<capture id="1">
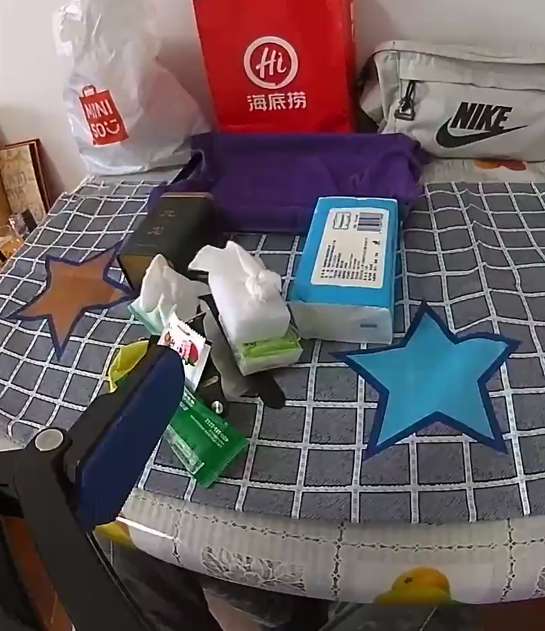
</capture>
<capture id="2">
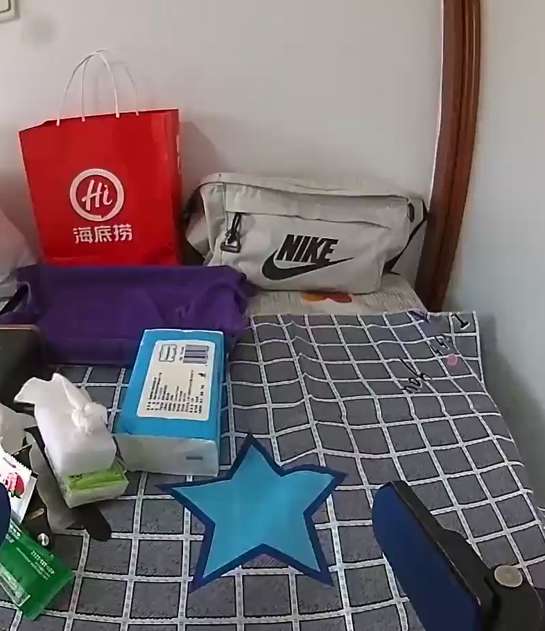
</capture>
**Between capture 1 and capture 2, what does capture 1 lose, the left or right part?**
right

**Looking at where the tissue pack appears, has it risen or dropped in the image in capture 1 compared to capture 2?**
risen

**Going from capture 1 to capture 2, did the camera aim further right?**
yes

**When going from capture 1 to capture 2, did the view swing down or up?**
up

